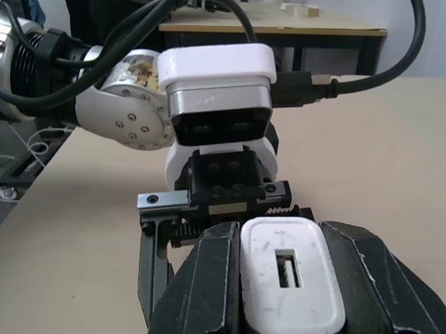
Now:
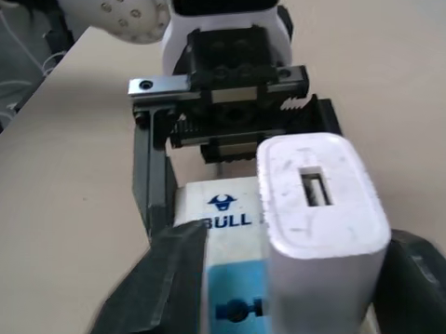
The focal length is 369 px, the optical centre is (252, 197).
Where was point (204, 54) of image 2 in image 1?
[202, 175]
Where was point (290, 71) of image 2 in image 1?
[275, 186]
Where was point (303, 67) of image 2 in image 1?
[286, 182]
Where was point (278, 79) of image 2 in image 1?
[265, 195]
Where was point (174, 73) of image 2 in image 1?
[176, 186]
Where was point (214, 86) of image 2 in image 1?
[211, 202]
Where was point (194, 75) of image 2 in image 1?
[194, 195]
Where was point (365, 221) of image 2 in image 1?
moved
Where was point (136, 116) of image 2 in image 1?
[143, 226]
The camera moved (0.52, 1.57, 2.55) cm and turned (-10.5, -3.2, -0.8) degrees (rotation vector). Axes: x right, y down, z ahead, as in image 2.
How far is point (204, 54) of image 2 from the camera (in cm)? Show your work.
Match in image 1: (202, 175)
Lens distortion: small
Without the rotation = (202, 175) rotated by (10.5, 3.2, 0.8) degrees = (223, 105)
Parallax in y = 105 - 54 = 51 px
Pixels from centre = 105 - 197 = -92 px
Depth = (focal length * move down - pixels from centre * move ahead) / parallax = (369 * 1.57 - (-92) * 2.55) / 51 = (579.33 - (-234.6)) / 51 = 813.93 / 51 = 16.0 cm
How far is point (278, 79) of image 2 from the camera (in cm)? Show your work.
Match in image 1: (265, 195)
Lens distortion: small
Without the rotation = (265, 195) rotated by (10.5, 3.2, 0.8) degrees = (287, 127)
Parallax in y = 127 - 79 = 48 px
Pixels from centre = 127 - 197 = -70 px
Depth = (focal length * move down - pixels from centre * move ahead) / parallax = (369 * 1.57 - (-70) * 2.55) / 48 = (579.33 - (-178.5)) / 48 = 757.83 / 48 = 15.8 cm
